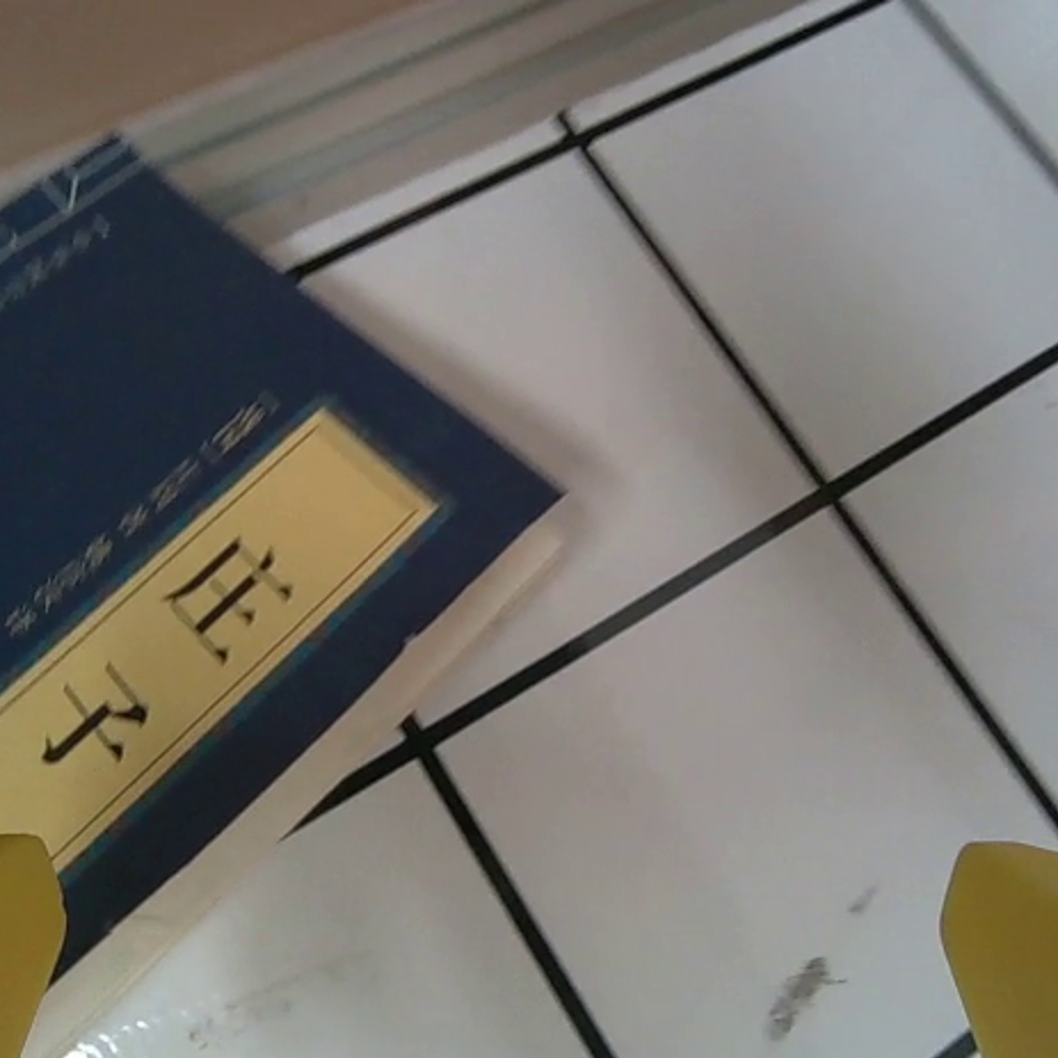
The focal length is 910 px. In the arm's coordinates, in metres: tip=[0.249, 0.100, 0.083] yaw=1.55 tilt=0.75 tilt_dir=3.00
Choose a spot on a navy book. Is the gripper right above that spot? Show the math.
Navy book: pixel (108, 549)
Going straight down, the gripper lands at: (453, 851)
Offset right in the picture ~ -0.061 m
Offset up in the picture ~ 0.049 m
Picture right, in the arm's axes = (cos(yaw), sin(yaw)) = (cos(1.55), sin(1.55)) = (0.021, 1.000)
Picture up, in the arm's axes = (-sin(yaw), cos(yaw)) = (-1.000, 0.021)
Move = offset right * picture right + offset up * picture up = -0.061 * (0.021, 1.000) + 0.049 * (-1.000, 0.021) = (-0.050, -0.060) m
Target = tip + move = (0.249, 0.100) + (-0.050, -0.060) = (0.199, 0.040) m
Distance to move = sqrt((-0.050)**2 + (-0.060)**2) = 0.078 m
Lined up (within 0.02 m)? 0.078 >= 0.02, so no
